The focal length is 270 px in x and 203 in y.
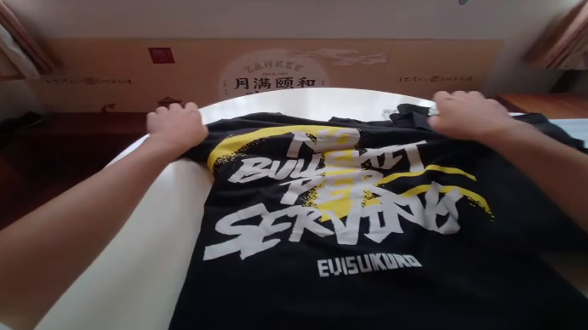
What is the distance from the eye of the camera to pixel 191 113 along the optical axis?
1.399 feet

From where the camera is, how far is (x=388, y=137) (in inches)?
17.97

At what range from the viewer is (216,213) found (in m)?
0.380

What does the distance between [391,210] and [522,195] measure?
15.2 cm

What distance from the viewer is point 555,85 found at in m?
1.378

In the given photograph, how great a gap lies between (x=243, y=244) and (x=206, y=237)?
44 millimetres

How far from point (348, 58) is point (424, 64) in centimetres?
41.8

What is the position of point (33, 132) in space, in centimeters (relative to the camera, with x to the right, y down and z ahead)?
(-139.9, -23.3, 144.0)

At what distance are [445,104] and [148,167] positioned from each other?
1.318 feet

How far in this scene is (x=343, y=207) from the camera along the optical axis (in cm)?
39.8

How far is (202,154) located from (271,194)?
154mm

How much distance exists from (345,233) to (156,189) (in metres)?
0.266

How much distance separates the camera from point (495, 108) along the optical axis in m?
0.331

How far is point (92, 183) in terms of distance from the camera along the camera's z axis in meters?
0.285

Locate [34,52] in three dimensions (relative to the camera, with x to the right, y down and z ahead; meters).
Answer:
(-1.145, -0.640, 1.062)

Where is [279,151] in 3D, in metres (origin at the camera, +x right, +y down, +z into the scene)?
(-0.024, -0.033, 0.476)

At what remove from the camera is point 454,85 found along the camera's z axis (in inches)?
57.77

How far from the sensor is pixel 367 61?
1.274 metres
